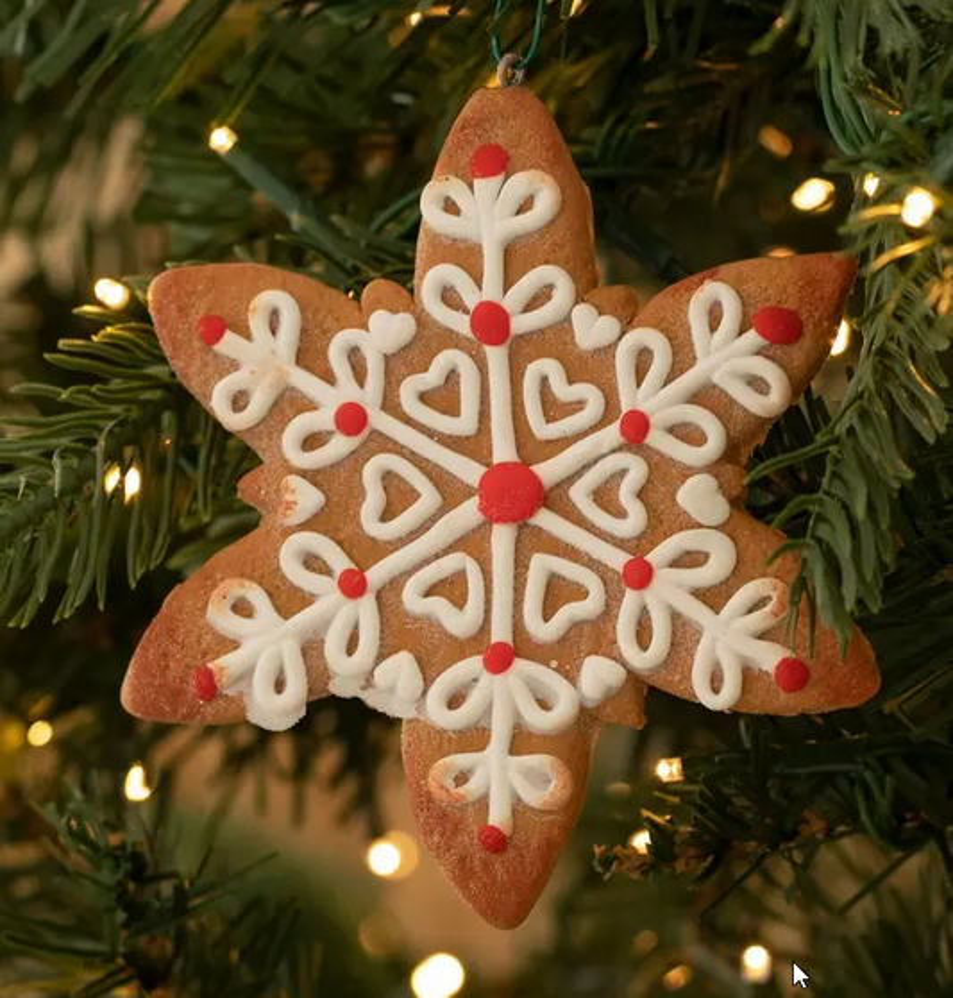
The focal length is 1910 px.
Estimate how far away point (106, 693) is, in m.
0.31
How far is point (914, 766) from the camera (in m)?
0.25
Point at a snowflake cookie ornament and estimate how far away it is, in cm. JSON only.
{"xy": [496, 503], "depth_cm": 23.2}
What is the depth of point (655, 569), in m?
0.23
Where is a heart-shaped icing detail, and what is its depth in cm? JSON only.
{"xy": [379, 498], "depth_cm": 23.6}
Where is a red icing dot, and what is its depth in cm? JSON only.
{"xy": [510, 492], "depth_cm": 23.2}
